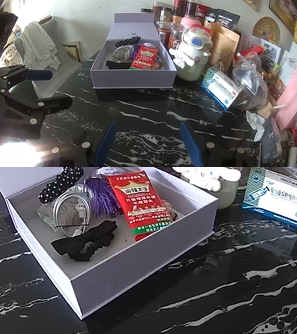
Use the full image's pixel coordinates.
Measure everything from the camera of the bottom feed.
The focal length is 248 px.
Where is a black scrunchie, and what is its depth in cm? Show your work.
Position in the image: (85, 243)
Edge pixels: (60, 255), (113, 233)
Apparent span = √((113 - 60)² + (255 - 233)²) = 57 px
Physical span ≈ 7.7 cm
Depth = focal length · physical span / apparent span = 248 · 7.7 / 57 = 33.5 cm
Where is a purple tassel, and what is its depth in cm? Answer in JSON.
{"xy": [100, 198], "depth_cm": 34.5}
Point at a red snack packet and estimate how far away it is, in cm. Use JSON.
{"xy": [140, 205], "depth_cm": 31.2}
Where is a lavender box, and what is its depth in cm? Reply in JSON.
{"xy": [122, 265], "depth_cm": 25.8}
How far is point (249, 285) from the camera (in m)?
0.287
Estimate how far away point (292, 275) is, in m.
0.296
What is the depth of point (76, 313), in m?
0.266
